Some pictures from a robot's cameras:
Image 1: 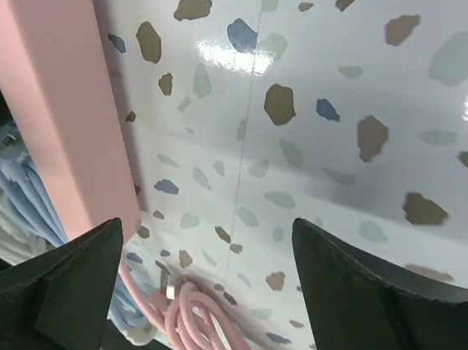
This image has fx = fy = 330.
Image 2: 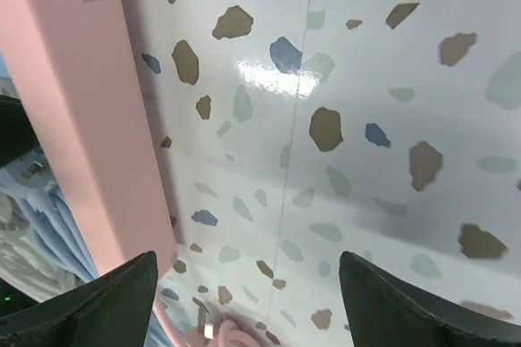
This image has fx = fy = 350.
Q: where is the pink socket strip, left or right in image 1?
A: Left.
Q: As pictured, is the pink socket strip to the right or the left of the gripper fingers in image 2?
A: Left.
